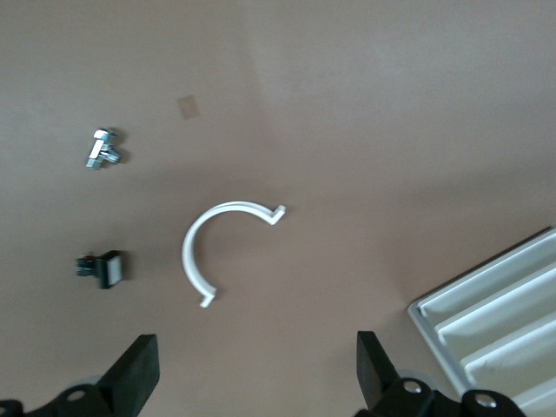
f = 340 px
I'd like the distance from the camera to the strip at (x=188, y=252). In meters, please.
Looks like 0.50 meters.

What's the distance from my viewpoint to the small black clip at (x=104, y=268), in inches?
That's 19 inches.

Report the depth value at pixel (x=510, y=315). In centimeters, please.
Maybe 46 centimeters.

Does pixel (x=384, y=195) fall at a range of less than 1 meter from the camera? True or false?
true

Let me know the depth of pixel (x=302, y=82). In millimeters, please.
That's 453 millimeters.

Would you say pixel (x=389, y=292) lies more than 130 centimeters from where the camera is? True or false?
false

